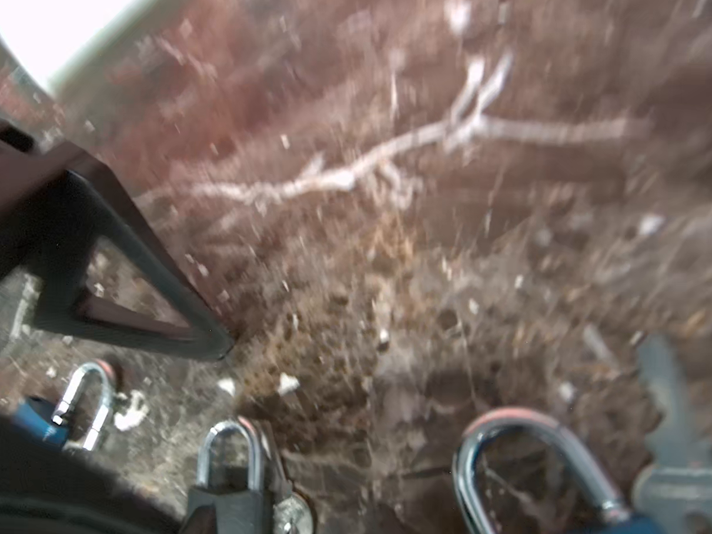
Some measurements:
which one is more distant the point at <672, 451> or the point at <367, 479> -> The point at <367, 479>
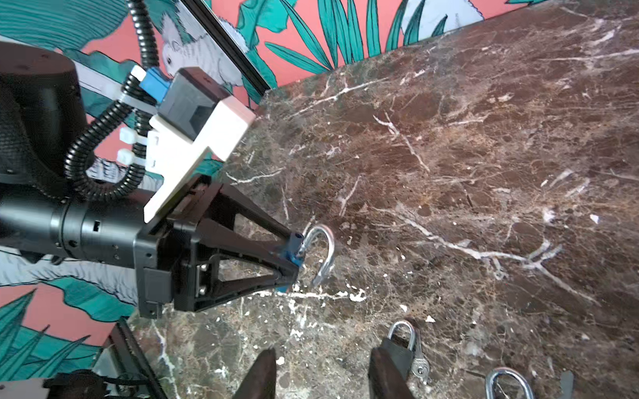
which one is more distant the point at <206, 85> or the point at <626, 177> -> The point at <626, 177>
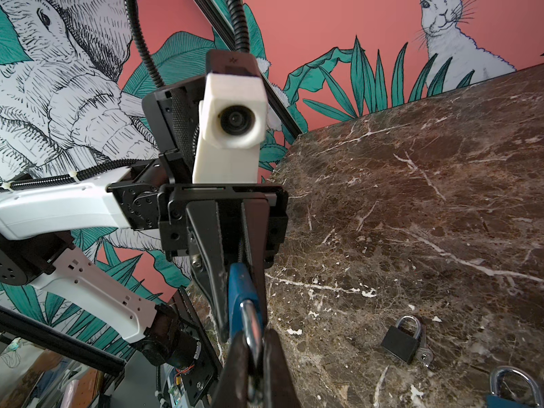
which one is more distant the point at <333, 368> or the point at <311, 331> -> The point at <311, 331>
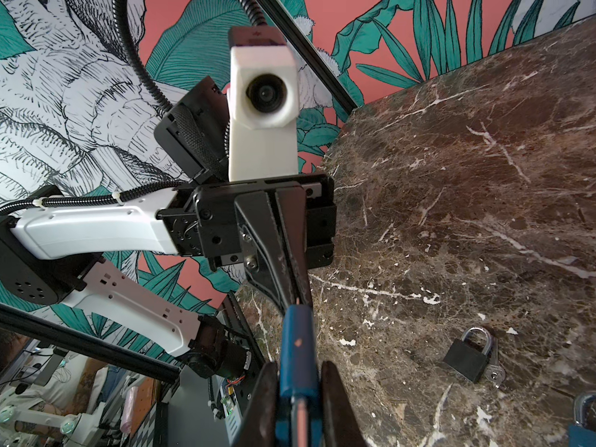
which one is more distant the point at <243, 427> or the point at <32, 22> -> The point at <32, 22>
